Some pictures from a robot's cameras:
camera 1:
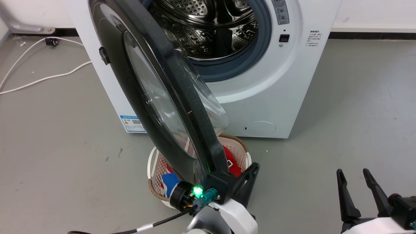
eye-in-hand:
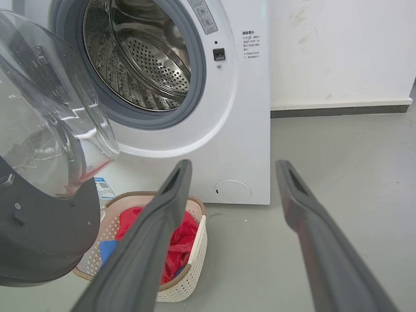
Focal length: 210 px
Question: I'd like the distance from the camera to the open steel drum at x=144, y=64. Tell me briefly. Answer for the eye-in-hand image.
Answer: About 33.7 inches.

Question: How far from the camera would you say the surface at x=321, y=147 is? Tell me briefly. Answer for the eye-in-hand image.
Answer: Maybe 34.1 inches.

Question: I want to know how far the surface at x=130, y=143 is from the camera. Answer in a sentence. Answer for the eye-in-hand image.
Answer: I'd say 24.3 inches.

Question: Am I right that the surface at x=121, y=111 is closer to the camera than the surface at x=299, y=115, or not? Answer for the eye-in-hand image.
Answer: yep

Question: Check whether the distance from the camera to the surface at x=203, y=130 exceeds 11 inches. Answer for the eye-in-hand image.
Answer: yep

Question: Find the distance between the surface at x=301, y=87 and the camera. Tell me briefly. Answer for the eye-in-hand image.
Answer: Roughly 38.0 inches from the viewpoint.

